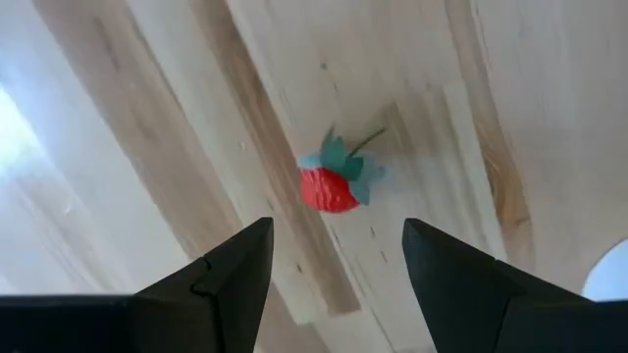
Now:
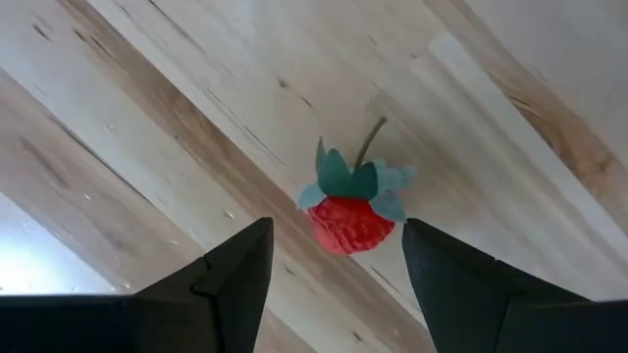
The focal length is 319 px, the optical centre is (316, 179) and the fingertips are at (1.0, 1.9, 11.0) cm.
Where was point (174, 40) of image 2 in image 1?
out of view
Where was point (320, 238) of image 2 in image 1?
[303, 192]
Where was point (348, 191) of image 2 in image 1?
[338, 170]
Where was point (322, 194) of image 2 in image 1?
[319, 164]
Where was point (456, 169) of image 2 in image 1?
[421, 183]
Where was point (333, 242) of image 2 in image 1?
[312, 198]
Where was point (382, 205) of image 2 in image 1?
[357, 188]
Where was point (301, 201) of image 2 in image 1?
[301, 162]
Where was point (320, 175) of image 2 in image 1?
[323, 153]
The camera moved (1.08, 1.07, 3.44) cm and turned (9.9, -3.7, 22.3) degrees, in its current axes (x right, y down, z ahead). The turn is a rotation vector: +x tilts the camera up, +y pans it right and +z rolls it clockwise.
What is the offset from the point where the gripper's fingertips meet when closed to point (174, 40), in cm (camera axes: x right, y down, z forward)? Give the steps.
In image 1: out of view, so can't triangulate
Depth by eye ≈ 12.3 cm
Right of the camera = (x - centre x) * depth / focal length = (174 - 316) * 12.3 / 319 = -5.5 cm
Down from the camera = (y - centre y) * depth / focal length = (40 - 179) * 12.3 / 319 = -5.4 cm
Offset = (right, down, depth) - fingertips = (-5.5, -5.4, 12.3) - (1.0, 1.9, 11.0) = (-6.5, -7.3, 1.3) cm
Would closing now pinch that exact spot? no
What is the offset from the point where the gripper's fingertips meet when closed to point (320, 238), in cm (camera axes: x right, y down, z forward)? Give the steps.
In image 1: (303, 192)
Lens distortion: small
Without the rotation = (303, 192) rotated by (-9.9, 3.7, -22.3) degrees = (340, 247)
Parallax in x = 340 - 320 = 20 px
Pixels from centre = 340 - 316 = 24 px
Depth = (focal length * move right - pixels from centre * move ahead) / parallax = (319 * 1.08 - 24 * 3.44) / 20 = (344.52 - 82.56) / 20 = 261.96 / 20 = 13.1 cm
Right of the camera = (x - centre x) * depth / focal length = (320 - 316) * 13.1 / 319 = 0.2 cm
Down from the camera = (y - centre y) * depth / focal length = (238 - 179) * 13.1 / 319 = 2.4 cm
Offset = (right, down, depth) - fingertips = (0.2, 2.4, 13.1) - (1.0, 1.9, 11.0) = (-0.8, 0.5, 2.1) cm
Would closing now pinch that exact spot? no
